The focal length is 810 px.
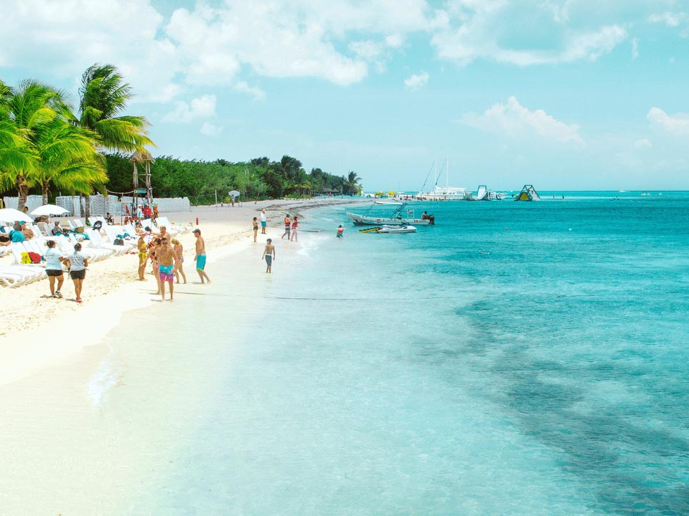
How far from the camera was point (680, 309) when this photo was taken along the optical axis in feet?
61.1

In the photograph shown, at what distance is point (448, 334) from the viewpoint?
574 inches

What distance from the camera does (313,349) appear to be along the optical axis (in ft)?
41.7

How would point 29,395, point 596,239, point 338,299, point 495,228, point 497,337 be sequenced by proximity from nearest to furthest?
1. point 29,395
2. point 497,337
3. point 338,299
4. point 596,239
5. point 495,228

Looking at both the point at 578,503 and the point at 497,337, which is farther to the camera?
the point at 497,337

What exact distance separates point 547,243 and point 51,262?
114ft

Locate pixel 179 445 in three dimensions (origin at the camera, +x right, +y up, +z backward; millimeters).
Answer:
(-1612, -1841, -7994)

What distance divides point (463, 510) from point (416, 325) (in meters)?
8.61

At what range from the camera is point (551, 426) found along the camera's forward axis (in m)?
9.03

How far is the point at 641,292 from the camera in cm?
2180

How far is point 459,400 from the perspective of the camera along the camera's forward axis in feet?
32.9

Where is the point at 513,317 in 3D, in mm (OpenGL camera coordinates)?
(3524, -1248, -16824)

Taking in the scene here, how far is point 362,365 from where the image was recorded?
1175 centimetres

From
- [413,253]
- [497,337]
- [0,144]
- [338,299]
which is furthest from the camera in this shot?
[413,253]

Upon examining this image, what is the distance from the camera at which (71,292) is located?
16645 millimetres

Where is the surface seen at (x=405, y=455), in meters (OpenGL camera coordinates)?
(0.61, -1.95, -8.01)

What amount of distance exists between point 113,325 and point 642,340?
9.25 meters

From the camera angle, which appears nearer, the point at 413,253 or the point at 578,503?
the point at 578,503

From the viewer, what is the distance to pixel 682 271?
28.2 m

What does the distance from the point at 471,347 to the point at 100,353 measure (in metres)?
5.88

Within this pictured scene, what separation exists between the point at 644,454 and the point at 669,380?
3553 millimetres

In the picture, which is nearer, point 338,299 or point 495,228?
point 338,299

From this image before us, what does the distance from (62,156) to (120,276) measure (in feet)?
47.2
